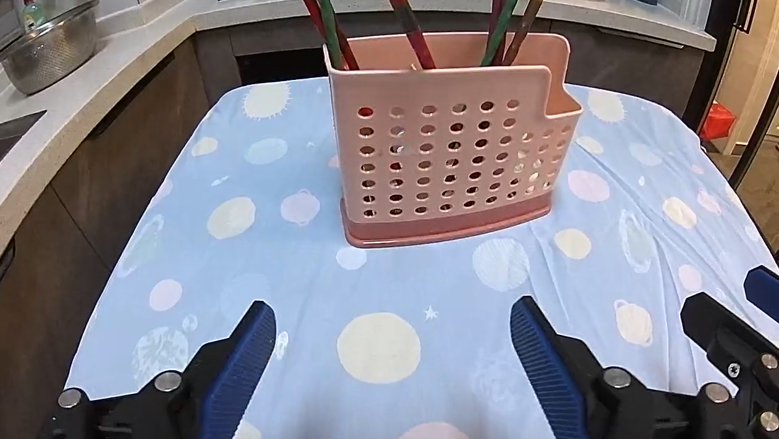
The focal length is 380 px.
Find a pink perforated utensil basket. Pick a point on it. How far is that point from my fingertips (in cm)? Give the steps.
Where the fingertips would meet: pixel (389, 298), depth ≈ 13.1 cm
Pink perforated utensil basket: pixel (452, 151), depth ≈ 24.7 cm
Forward = object depth - fingertip depth = 24.7 - 13.1 = 11.6 cm
Right of the fingertips ≈ 4.2 cm
Down from the fingertips ≈ -6.6 cm
Distance = √(forward² + right² + down²) = √(11.6² + 4.2² + (-6.6)²) = 14.0 cm
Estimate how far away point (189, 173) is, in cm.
36.6
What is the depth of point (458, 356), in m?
0.23
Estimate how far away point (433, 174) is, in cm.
25.9
